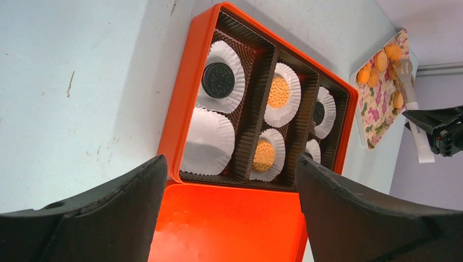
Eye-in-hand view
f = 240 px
1. Is the golden cookie at <264, 156> left or right of the gripper, and by how much?
Right 51 millimetres
2. How far past the fingertips, in the pointing direction, is the golden cookie at <264, 156>?
119 millimetres
